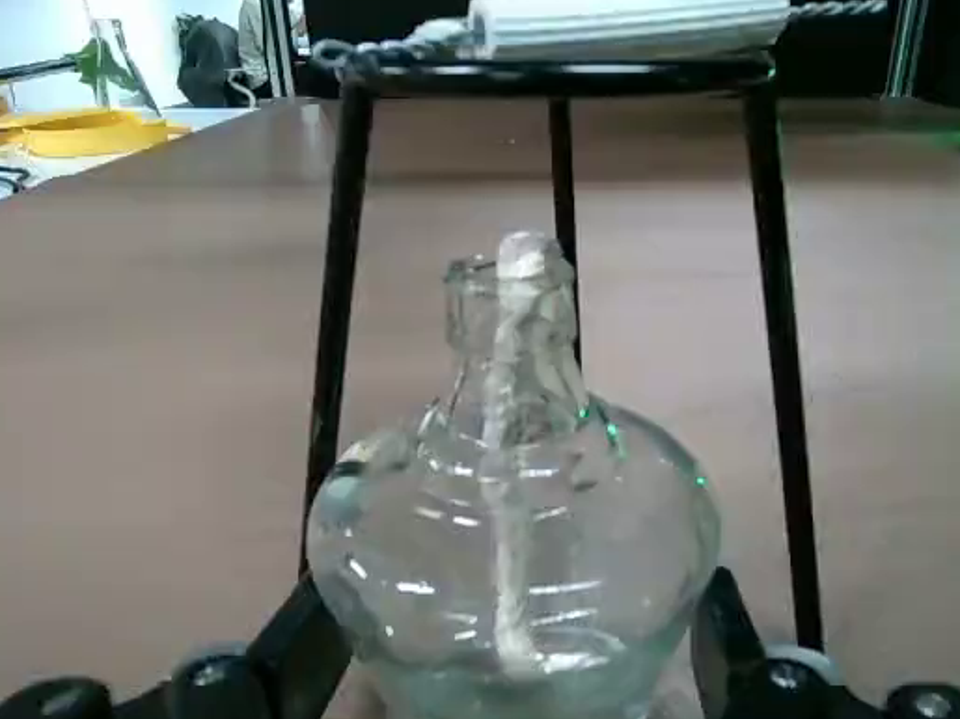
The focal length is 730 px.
(1) Is the pixel column number of the clay triangle at pixel (x=625, y=21) higher than that of the image's centre column? Format: JSON
Solution: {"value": "yes"}
(2) Splitting the image down the middle, would the left piece hold less or more of the clay triangle at pixel (x=625, y=21) than the right piece? Format: JSON
Solution: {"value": "less"}
